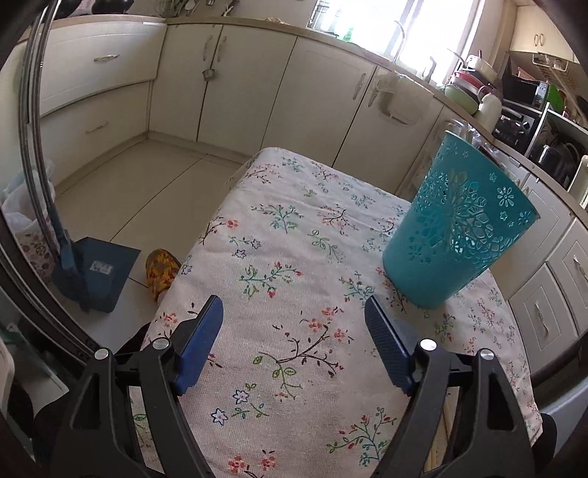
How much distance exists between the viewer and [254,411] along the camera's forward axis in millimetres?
99

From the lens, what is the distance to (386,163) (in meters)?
1.000

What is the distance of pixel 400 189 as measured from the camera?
3.449 feet

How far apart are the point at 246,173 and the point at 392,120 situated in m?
0.900

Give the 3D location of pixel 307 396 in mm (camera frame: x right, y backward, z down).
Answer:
(10, -115, 98)

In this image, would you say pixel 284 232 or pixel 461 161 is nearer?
pixel 461 161

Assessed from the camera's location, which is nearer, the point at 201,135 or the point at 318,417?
the point at 318,417

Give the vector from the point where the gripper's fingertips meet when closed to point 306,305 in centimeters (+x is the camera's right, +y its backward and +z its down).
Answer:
(1.1, -3.8, 1.6)

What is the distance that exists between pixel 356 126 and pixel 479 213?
93.9 cm

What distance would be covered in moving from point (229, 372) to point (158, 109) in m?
1.354

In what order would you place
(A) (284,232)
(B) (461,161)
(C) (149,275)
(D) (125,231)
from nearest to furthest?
(B) (461,161) → (A) (284,232) → (C) (149,275) → (D) (125,231)

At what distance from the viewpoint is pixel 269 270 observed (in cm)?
18.1

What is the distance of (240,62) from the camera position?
78.1 cm

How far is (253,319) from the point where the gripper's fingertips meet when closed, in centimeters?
3.6

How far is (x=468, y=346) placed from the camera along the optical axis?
181mm

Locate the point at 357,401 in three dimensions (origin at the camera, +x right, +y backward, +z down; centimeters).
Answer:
(4.4, -11.9, 11.0)

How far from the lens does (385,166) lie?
1.014 meters

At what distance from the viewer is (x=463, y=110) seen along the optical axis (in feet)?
2.349

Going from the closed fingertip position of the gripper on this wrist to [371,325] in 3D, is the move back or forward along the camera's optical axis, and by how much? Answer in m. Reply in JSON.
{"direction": "back", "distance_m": 0.028}

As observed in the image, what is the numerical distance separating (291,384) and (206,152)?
4.070 ft

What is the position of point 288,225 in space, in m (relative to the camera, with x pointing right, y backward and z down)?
(-0.004, -0.230, -0.014)

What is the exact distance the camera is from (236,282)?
0.161m

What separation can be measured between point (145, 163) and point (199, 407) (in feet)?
3.875

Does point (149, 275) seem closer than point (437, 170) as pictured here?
No

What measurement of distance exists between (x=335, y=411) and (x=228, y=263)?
5.20 inches

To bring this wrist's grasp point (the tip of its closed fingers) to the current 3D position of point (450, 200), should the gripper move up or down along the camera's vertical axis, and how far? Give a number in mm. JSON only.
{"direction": "up", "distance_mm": 67}

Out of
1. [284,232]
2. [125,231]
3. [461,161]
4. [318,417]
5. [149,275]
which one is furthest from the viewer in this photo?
[125,231]
